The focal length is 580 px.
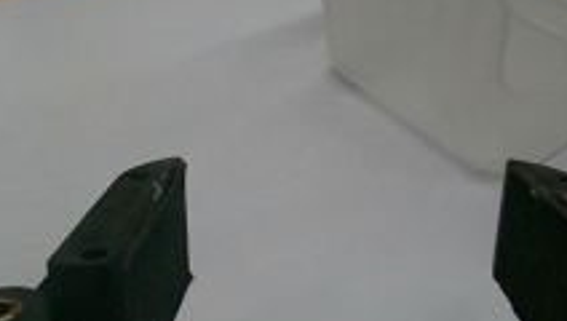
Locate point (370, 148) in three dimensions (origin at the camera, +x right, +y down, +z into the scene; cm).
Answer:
(4.3, -0.6, 28.6)

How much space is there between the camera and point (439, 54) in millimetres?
249

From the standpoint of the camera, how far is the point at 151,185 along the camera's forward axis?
9.1 cm

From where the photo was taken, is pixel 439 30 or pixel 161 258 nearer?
pixel 161 258

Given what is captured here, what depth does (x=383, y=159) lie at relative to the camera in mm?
280

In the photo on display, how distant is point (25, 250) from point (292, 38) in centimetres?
19.9

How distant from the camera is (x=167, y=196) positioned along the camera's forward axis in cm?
9.0

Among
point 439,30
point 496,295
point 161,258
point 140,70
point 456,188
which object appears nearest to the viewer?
point 161,258

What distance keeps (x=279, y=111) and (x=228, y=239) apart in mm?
90

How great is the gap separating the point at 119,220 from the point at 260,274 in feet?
0.516

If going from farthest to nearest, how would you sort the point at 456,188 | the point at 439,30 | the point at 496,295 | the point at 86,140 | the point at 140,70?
1. the point at 140,70
2. the point at 86,140
3. the point at 456,188
4. the point at 439,30
5. the point at 496,295

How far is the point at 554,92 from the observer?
0.227 metres

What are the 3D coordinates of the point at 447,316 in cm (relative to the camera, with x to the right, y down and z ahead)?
(6.1, 5.8, 21.5)

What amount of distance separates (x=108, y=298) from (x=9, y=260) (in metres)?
0.196

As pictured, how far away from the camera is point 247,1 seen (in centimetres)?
40.2

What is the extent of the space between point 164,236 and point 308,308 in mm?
143

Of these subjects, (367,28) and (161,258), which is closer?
(161,258)

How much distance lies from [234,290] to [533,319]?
0.491 ft

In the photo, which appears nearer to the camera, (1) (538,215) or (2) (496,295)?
(1) (538,215)

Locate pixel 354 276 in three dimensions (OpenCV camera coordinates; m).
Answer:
(0.028, 0.046, 0.230)

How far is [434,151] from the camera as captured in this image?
0.282m

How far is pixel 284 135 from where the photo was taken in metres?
0.296

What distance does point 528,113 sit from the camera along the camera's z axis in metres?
0.235
